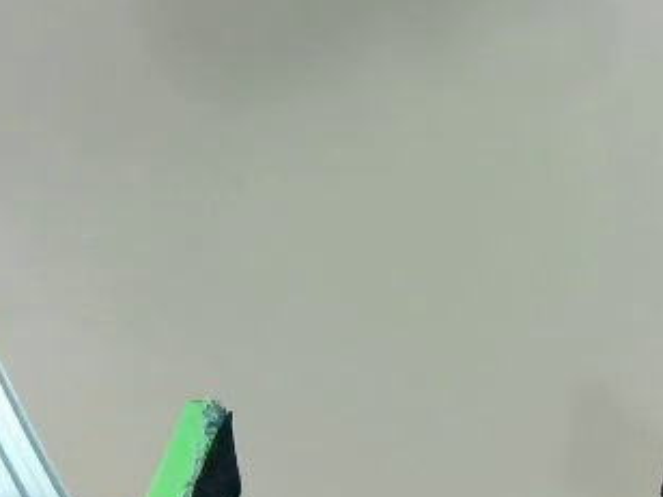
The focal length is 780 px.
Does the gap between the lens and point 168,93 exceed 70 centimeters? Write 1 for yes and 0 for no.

0

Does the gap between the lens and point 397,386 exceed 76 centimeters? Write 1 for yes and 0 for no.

0

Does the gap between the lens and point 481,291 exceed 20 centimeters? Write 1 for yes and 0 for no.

1

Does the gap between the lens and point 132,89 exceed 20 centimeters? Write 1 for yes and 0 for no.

1

